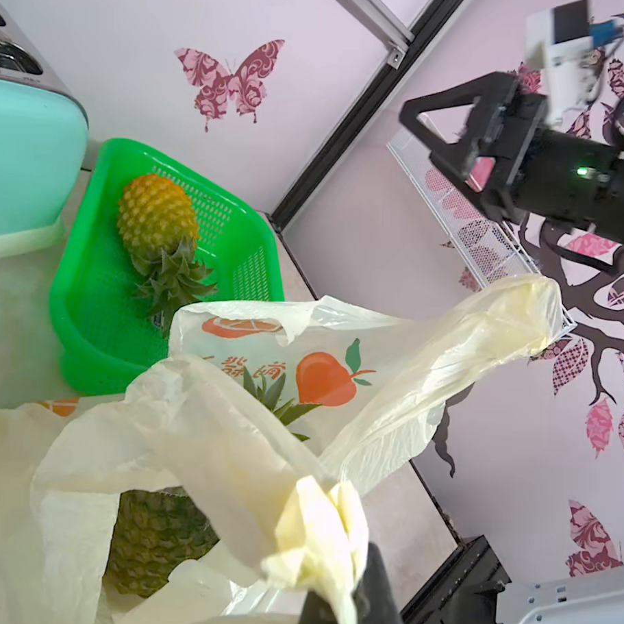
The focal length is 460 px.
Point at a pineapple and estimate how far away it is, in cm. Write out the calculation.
Location: (156, 212)
Opposite edges: (131, 261), (198, 240)
Apparent size = √((198 - 131)² + (261 - 240)²) = 70 px
Actual size ≈ 8.5 cm
Depth = focal length · actual size / apparent size = 460 · 8.5 / 70 = 55.9 cm
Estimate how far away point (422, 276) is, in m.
0.868
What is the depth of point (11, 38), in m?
0.426
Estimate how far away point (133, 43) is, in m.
0.628
